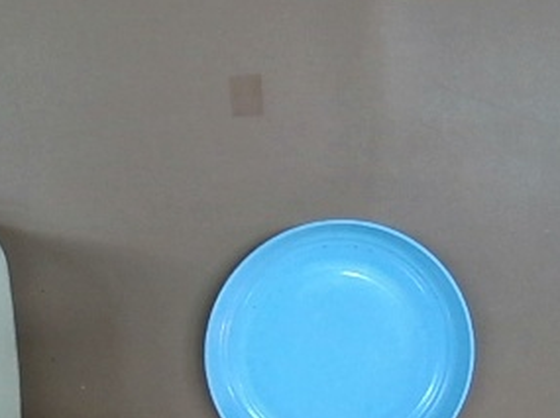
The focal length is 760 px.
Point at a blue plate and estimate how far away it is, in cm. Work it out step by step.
Pixel: (340, 332)
Edges: (205, 352), (474, 352)
Apparent size = 474 - 205 = 269 px
Actual size ≈ 19.9 cm
Distance = focal length * actual size / apparent size = 760 * 19.9 / 269 = 56.2 cm
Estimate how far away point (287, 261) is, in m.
0.560
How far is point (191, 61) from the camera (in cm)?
55.2
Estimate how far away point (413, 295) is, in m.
0.569
